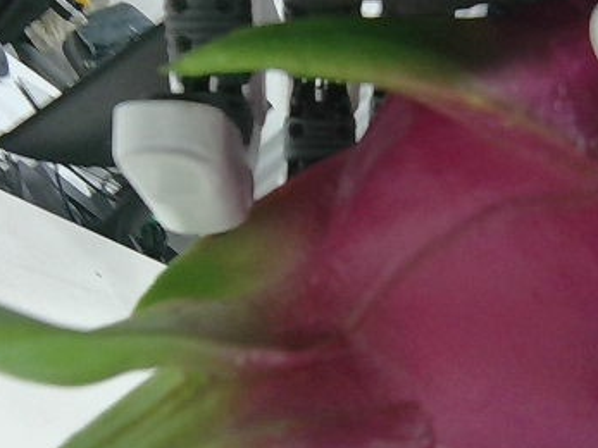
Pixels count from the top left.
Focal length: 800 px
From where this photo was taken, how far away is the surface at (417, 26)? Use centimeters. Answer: 10.0 cm
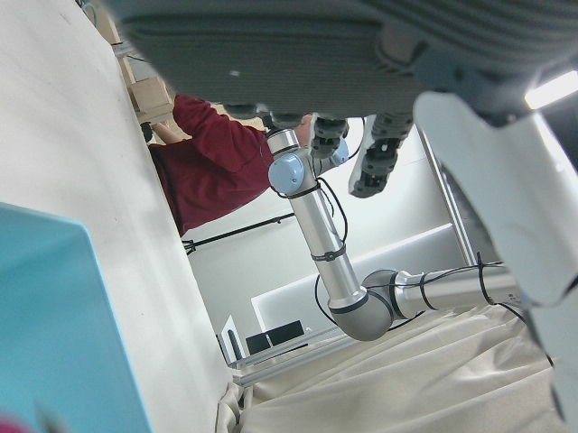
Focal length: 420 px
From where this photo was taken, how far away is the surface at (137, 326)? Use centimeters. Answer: 64.4 cm
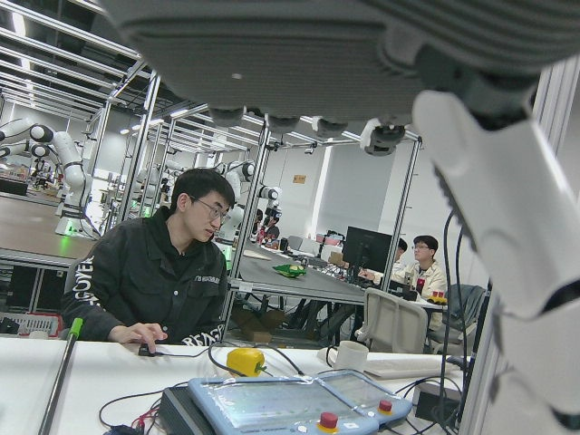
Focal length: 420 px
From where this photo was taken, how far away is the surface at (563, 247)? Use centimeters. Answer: 8.1 cm
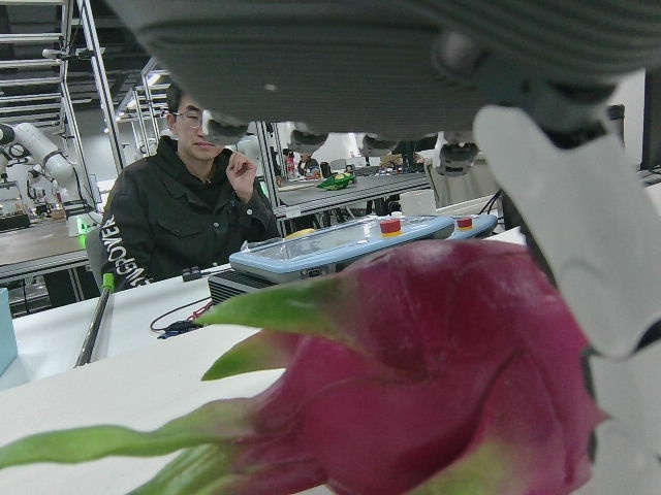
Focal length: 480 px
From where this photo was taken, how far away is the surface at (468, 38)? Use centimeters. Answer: 7.2 cm
